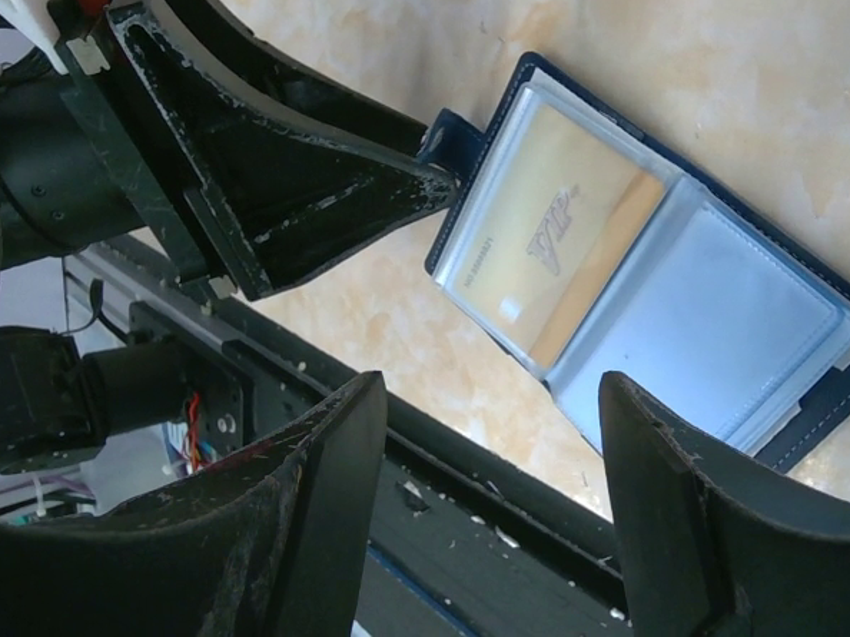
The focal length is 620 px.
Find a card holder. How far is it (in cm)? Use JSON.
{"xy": [774, 401], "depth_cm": 18.6}
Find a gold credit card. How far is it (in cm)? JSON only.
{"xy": [577, 196], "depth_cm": 21.6}
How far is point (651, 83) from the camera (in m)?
0.20
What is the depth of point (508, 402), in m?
0.27
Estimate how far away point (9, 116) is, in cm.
18.3
